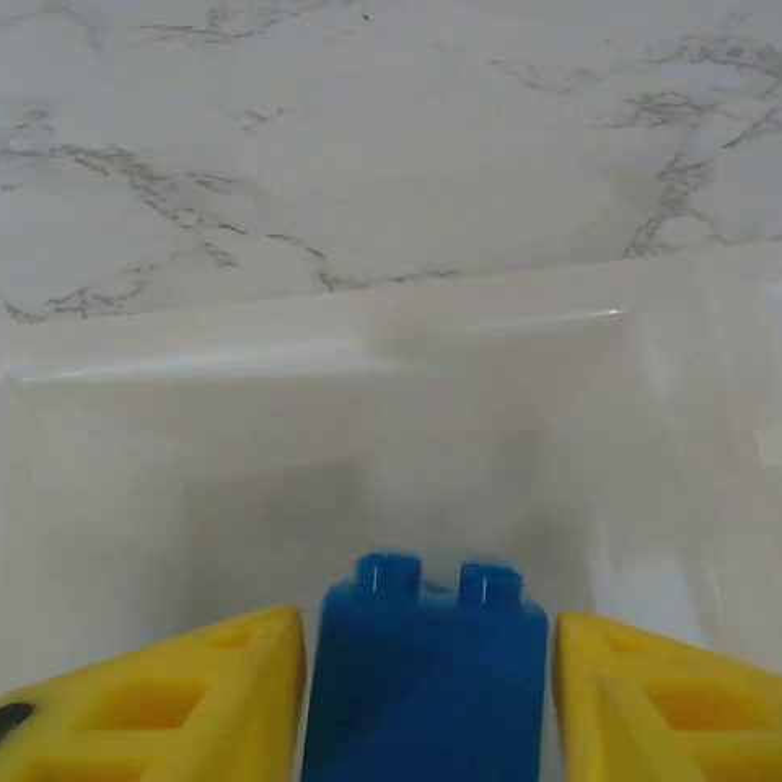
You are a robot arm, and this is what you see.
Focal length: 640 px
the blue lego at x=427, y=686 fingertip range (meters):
0.006
